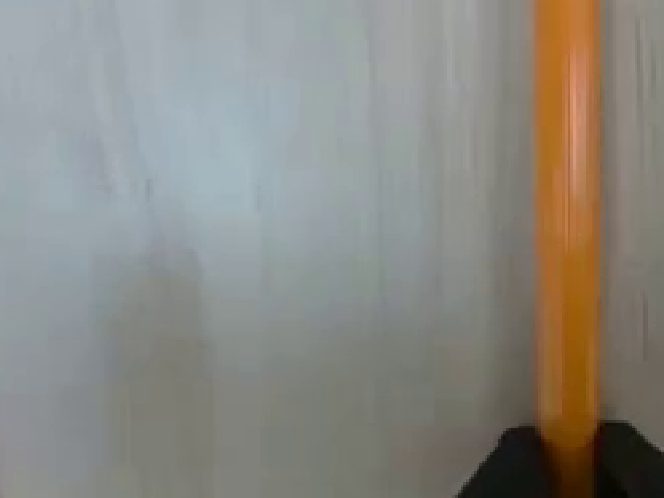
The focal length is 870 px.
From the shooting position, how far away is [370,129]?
0.09 meters

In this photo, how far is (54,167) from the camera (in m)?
0.10

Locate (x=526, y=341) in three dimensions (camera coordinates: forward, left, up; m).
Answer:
(0.087, -0.020, -0.009)

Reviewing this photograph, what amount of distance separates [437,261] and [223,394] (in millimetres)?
27

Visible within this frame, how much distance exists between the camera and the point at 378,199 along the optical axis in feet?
0.29

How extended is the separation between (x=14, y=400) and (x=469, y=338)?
0.05m

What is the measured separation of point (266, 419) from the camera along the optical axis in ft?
0.31

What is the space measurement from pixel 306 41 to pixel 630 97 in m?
0.03

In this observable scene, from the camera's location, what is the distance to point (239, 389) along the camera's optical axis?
0.09 m

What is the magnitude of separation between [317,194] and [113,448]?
36mm

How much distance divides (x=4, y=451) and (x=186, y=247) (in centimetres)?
3.1

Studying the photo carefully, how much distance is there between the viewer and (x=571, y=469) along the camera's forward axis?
0.09 metres

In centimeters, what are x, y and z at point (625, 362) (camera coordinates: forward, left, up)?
(8.9, -3.1, -1.2)

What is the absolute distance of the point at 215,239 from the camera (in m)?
0.09

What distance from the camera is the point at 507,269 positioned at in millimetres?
86

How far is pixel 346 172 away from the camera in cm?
8.8

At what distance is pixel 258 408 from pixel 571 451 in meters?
0.03

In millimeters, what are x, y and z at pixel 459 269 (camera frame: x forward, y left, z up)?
(87, -13, -2)
